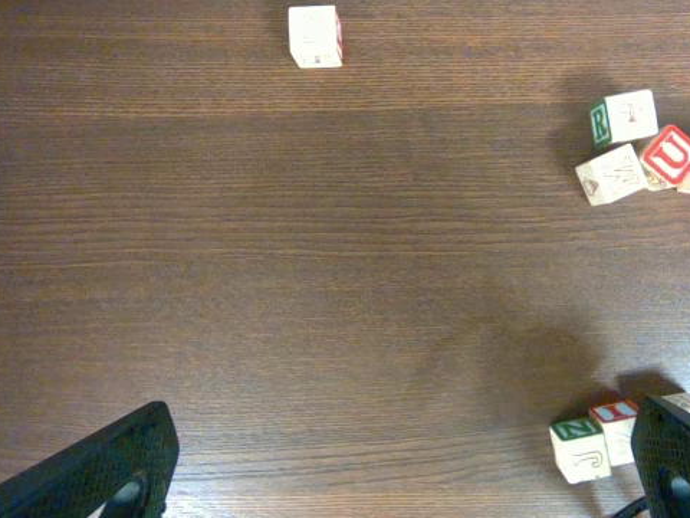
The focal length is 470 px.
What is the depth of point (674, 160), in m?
0.30
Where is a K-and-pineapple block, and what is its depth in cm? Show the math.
Position in the image: (581, 453)
Edges: (555, 454), (603, 445)
Size in pixels = √((603 - 555)² + (454 - 445)²) = 49 px
Actual size ≈ 3.3 cm
Distance = focal length · actual size / size in pixels = 470 · 3.3 / 49 = 31.7 cm
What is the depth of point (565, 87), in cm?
33.2
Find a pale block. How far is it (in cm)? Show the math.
Position in the image: (615, 416)
Edges: (612, 405), (625, 464)
Size in pixels = √((625 - 612)² + (464 - 405)²) = 60 px
Actual size ≈ 3.9 cm
Distance = focal length · actual size / size in pixels = 470 · 3.9 / 60 = 30.6 cm
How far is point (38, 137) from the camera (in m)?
0.34
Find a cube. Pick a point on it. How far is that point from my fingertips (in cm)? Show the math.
Where the fingertips would meet: pixel (403, 425), depth ≈ 9.5 cm
Cube: pixel (315, 30), depth ≈ 30.2 cm
Ahead = object depth - fingertip depth = 30.2 - 9.5 = 20.7 cm
Right of the fingertips ≈ -5.9 cm
Down from the fingertips ≈ -18.2 cm
Total distance = √(ahead² + right² + down²) = √(20.7² + (-5.9)² + (-18.2)²) = 28.2 cm
